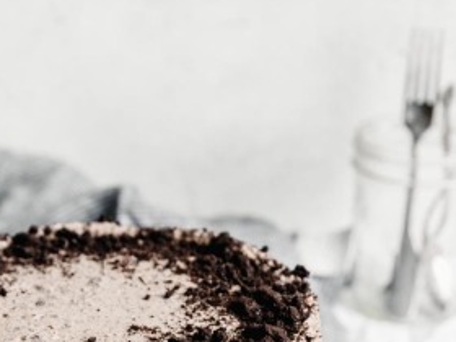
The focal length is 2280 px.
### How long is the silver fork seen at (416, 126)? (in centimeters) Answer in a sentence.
Taking its longest dimension, the silver fork seen at (416, 126) measures about 16.5 centimeters.

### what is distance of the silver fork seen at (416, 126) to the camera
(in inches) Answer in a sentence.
Seen from the camera, the silver fork seen at (416, 126) lies at a depth of 51.6 inches.

